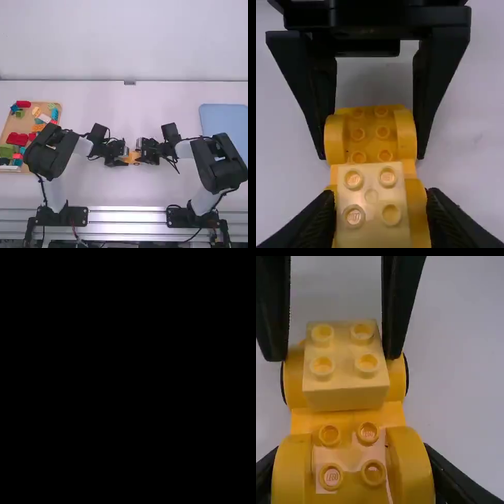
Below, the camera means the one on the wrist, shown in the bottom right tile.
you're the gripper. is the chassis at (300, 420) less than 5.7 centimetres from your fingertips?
yep

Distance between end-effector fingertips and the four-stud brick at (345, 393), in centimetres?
3.5 centimetres

